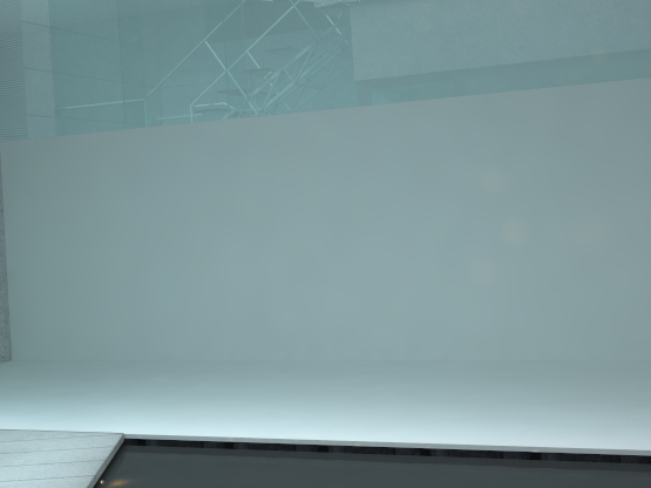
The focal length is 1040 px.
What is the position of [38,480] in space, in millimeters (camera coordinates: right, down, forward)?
(-1257, 1031, 4572)

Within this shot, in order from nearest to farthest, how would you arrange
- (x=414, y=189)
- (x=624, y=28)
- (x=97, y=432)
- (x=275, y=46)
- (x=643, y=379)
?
(x=624, y=28) < (x=275, y=46) < (x=97, y=432) < (x=643, y=379) < (x=414, y=189)

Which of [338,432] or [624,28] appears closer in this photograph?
[624,28]

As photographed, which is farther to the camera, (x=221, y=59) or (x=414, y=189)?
(x=414, y=189)

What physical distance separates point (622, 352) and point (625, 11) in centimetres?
294

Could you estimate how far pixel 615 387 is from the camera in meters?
5.91

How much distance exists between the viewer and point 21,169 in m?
8.29

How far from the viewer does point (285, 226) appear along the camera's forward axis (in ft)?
24.7

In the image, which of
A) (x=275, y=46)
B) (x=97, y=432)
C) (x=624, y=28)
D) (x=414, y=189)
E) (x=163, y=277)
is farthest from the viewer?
(x=163, y=277)

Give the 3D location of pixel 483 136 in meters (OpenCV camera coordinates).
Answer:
(1.06, -0.72, 6.99)

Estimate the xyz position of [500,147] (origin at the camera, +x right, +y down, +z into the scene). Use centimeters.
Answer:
(116, -65, 696)

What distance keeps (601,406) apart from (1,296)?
4953mm

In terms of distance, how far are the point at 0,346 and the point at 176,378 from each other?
201cm

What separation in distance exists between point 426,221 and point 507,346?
990 millimetres

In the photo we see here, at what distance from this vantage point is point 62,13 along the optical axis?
5.41 m

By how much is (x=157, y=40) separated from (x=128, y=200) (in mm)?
2896

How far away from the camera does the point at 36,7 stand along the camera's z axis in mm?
5467

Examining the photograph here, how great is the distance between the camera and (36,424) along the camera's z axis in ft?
19.0

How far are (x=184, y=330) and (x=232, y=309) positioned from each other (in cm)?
44

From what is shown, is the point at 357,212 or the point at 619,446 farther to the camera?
the point at 357,212

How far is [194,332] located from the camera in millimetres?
7836

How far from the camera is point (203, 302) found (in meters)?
7.79

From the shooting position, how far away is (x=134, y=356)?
26.3 ft
